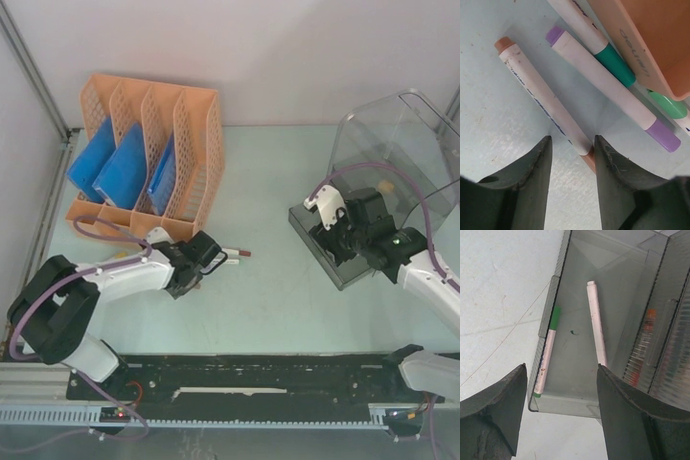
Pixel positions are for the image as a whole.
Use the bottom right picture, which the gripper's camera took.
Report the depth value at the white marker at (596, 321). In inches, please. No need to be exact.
About 11 inches.

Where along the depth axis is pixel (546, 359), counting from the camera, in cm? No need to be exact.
About 27 centimeters from the camera.

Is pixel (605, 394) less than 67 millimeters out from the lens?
nope

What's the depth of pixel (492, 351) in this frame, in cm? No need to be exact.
Close to 26 centimeters.

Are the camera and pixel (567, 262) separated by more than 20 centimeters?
yep

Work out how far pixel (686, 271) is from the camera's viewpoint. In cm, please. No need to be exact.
I'd say 20 centimeters.

